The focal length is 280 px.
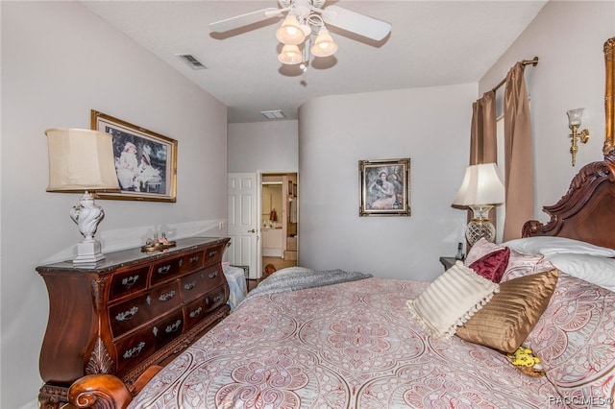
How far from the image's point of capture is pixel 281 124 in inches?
205

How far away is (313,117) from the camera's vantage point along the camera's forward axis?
4203 mm

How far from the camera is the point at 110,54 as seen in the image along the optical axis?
2418 mm

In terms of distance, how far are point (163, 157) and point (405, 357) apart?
9.80ft

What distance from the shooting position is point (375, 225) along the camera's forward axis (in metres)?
3.94

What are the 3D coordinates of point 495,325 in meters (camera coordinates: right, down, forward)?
(0.79, 0.51, 1.18)

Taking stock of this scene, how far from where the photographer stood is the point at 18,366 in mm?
1777

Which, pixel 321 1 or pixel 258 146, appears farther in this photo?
pixel 258 146

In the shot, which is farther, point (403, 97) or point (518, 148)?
point (403, 97)

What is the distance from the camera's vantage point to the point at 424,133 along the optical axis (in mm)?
3783

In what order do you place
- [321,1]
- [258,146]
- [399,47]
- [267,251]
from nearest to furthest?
[321,1] → [399,47] → [258,146] → [267,251]

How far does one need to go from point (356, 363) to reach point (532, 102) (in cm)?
255

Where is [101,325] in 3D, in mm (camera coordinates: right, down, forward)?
(-1294, 763, 1770)

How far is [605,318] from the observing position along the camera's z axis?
0.90m

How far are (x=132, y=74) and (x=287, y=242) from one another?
20.4 ft

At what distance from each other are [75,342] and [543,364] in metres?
2.46

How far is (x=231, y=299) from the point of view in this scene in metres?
3.46

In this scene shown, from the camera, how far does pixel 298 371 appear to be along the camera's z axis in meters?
1.04

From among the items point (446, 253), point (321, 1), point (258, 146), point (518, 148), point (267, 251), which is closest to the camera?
point (321, 1)

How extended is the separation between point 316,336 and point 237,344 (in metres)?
0.36

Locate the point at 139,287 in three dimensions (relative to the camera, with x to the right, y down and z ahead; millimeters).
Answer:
(-1237, 613, 2080)

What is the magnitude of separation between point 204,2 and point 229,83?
145 centimetres

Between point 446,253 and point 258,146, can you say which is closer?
point 446,253
